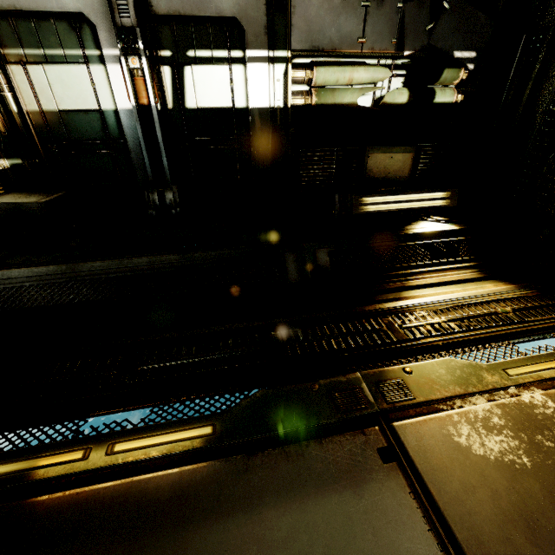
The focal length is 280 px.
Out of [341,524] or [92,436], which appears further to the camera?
[92,436]

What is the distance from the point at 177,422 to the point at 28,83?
4.55 m

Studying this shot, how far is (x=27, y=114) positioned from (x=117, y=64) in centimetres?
139

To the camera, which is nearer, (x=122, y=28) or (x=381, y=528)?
(x=381, y=528)

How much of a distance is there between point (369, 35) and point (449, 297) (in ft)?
12.3

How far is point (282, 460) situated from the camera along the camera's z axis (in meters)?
1.67

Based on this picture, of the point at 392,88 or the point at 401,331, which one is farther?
the point at 392,88

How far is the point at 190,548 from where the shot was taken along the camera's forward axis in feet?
4.41

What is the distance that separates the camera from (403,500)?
1.49 m

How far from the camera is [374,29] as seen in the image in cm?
388

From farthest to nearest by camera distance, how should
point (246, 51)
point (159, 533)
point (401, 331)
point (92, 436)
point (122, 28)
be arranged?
point (246, 51)
point (122, 28)
point (401, 331)
point (92, 436)
point (159, 533)

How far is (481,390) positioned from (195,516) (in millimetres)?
2037

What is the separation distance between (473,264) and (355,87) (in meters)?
3.23

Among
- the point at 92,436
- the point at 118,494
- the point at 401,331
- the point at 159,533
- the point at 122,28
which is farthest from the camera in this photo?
the point at 122,28

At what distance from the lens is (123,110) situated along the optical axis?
150 inches

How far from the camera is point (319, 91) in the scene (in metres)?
4.16

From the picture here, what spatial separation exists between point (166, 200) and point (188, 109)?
1.33m

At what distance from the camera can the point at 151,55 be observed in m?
3.62

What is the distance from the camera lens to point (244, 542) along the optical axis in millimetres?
1359

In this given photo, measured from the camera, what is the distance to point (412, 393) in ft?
6.57

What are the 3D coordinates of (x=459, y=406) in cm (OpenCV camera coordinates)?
(128, 91, 196)

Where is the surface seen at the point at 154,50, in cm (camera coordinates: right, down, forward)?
(-159, -294, 360)

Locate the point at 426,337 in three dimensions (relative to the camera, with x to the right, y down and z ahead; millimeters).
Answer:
(1339, 543, 2498)
